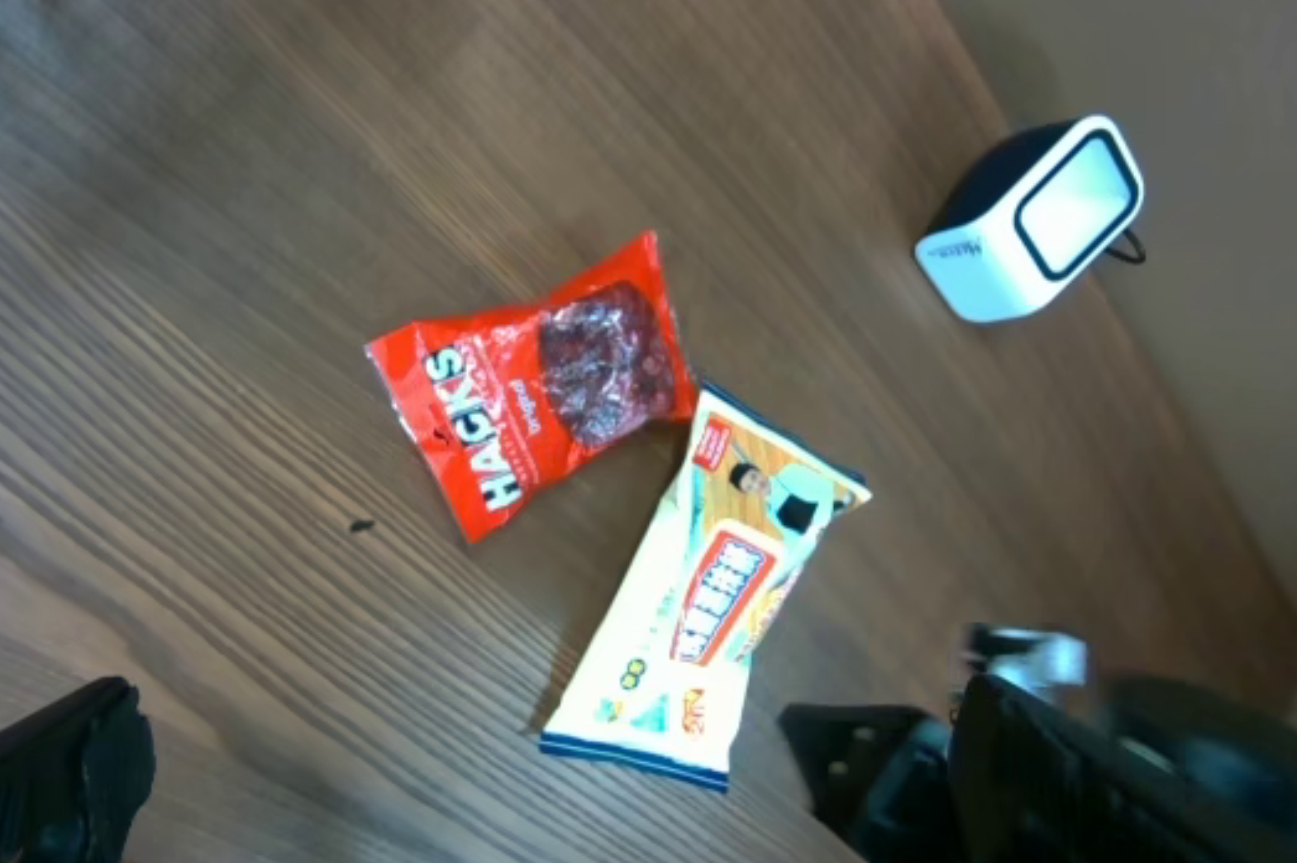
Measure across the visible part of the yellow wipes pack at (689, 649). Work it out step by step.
Real size ≈ 22.0 cm
Edges: (636, 764), (788, 438)
Size in the image = √((788 − 636)² + (764 − 438)²) = 360 px
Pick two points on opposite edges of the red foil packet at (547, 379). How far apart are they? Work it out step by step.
Real size ≈ 15.7 cm
Edges: (416, 445), (674, 316)
Size in the image = √((674 − 416)² + (445 − 316)²) = 288 px
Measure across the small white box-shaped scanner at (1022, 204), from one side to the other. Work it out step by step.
Real size ≈ 10.2 cm
Edges: (979, 160), (1083, 267)
Size in the image = √((1083 − 979)² + (267 − 160)²) = 149 px
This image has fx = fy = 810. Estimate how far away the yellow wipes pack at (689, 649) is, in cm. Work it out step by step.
Distance = focal length × real size / size in the image = 810 × 22.0 / 360 = 49.5 cm
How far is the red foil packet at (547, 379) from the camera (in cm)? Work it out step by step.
Distance = focal length × real size / size in the image = 810 × 15.7 / 288 = 44.2 cm
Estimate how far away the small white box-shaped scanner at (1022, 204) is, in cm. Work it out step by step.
Distance = focal length × real size / size in the image = 810 × 10.2 / 149 = 55.4 cm
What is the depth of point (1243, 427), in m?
0.720
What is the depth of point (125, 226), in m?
0.353
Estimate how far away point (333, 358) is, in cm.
39.8
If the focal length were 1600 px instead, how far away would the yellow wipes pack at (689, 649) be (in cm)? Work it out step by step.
Distance = focal length × real size / size in the image = 1600 × 22.0 / 360 = 97.8 cm
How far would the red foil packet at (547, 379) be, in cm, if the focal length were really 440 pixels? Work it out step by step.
Distance = focal length × real size / size in the image = 440 × 15.7 / 288 = 24.0 cm
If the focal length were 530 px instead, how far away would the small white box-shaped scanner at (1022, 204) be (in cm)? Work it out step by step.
Distance = focal length × real size / size in the image = 530 × 10.2 / 149 = 36.3 cm
